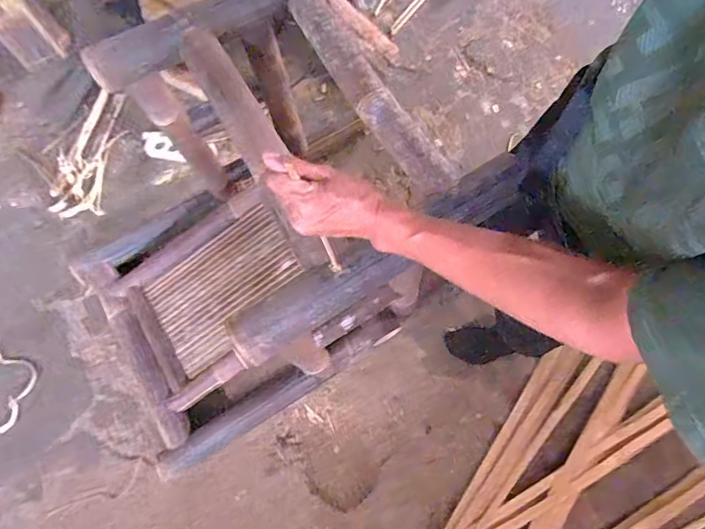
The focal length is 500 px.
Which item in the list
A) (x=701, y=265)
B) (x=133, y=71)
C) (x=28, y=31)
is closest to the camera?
(x=701, y=265)

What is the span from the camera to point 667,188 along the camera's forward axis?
27.8 cm

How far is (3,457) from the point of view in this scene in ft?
4.057

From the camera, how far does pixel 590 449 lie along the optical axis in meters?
1.111

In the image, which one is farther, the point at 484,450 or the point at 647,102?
the point at 484,450

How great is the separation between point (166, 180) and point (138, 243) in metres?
0.205

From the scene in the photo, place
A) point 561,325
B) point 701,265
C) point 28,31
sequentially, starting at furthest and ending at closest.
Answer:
point 28,31 → point 561,325 → point 701,265

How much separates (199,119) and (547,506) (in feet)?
3.660

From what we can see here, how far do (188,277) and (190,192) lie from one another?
0.302 m

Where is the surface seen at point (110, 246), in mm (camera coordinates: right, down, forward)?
(-611, -49, 1331)

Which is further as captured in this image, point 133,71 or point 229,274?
point 229,274

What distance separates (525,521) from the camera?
108.6 centimetres

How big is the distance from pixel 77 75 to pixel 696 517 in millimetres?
2003

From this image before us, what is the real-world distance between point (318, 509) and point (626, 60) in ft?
3.703

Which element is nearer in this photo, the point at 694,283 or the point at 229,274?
the point at 694,283

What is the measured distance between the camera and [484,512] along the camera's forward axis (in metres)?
1.109

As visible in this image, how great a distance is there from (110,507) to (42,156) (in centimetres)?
96.4

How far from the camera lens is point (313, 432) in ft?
4.015

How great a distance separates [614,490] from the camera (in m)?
1.098

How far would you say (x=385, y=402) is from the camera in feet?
4.073

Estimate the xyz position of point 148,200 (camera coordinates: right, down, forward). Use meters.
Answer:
(-0.559, -0.179, 1.427)

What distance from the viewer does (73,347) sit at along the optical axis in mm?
1332

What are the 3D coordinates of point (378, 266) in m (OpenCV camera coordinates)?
(0.039, 0.002, 0.713)
